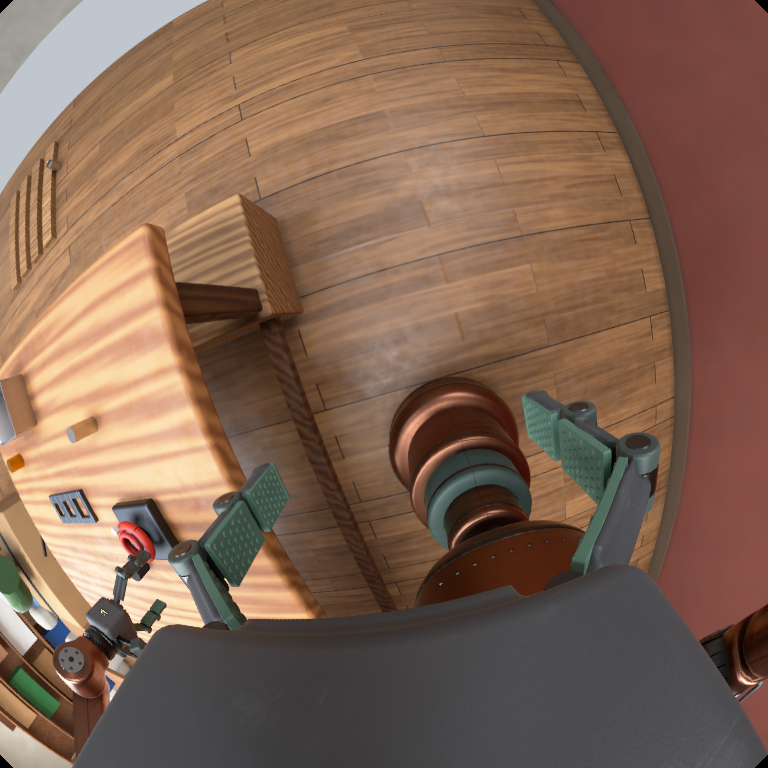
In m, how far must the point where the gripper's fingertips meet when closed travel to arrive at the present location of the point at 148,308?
0.462

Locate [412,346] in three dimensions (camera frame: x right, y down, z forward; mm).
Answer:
(114, -149, 1274)

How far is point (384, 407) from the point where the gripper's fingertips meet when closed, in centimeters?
117.2

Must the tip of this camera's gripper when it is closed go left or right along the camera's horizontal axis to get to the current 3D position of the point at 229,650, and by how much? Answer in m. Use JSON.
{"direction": "left", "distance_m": 0.033}

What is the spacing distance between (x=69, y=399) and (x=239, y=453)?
40.39 inches

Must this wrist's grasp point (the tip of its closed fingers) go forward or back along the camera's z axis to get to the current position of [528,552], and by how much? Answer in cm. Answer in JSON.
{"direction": "forward", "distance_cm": 23.2}

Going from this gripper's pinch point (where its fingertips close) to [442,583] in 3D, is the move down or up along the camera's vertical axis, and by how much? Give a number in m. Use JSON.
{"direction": "down", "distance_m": 0.276}

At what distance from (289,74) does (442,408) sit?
1.700 metres

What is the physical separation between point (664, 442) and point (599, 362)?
29.84 inches

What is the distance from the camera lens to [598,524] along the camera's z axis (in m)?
0.060

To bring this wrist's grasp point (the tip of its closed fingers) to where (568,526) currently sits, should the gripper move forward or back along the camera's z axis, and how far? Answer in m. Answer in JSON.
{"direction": "forward", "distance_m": 0.288}

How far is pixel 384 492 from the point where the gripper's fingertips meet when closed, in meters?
1.350

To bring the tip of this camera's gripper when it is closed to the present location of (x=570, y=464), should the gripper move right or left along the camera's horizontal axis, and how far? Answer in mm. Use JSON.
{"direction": "right", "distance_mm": 67}

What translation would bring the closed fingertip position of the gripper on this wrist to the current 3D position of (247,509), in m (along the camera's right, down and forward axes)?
(-0.071, 0.022, -0.034)

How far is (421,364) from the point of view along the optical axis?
128.9 cm

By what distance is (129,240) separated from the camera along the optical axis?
36.9cm

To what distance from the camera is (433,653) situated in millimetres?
31

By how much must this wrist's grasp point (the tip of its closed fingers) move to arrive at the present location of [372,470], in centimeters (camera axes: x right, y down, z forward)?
(-6.0, 35.2, 124.2)

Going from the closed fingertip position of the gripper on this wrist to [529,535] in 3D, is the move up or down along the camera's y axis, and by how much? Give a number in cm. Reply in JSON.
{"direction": "down", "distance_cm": 20.7}

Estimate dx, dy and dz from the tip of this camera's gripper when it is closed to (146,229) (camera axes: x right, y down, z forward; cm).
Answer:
(-38.4, -28.0, 20.4)
